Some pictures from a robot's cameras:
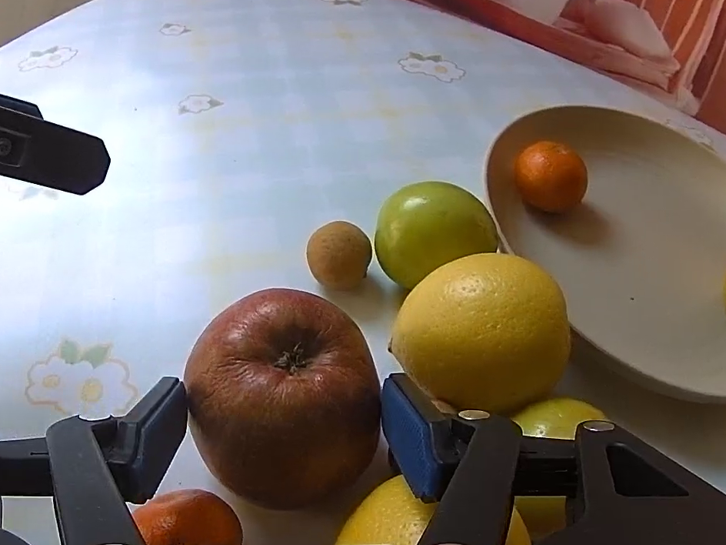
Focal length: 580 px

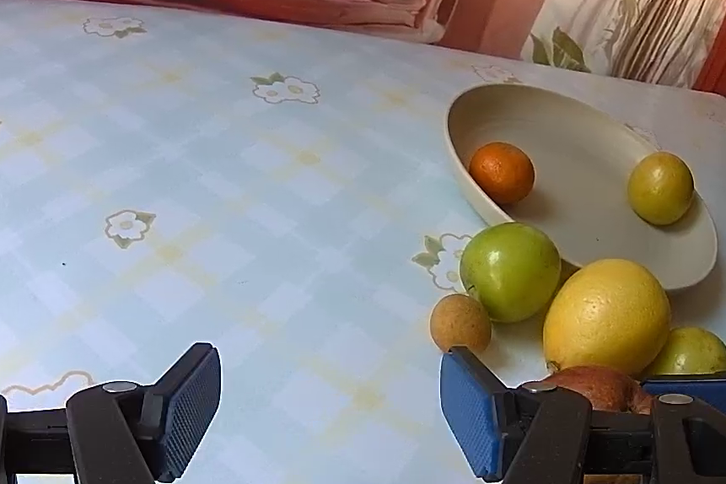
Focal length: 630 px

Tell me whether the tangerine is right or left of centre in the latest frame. right
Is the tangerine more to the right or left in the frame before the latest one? left
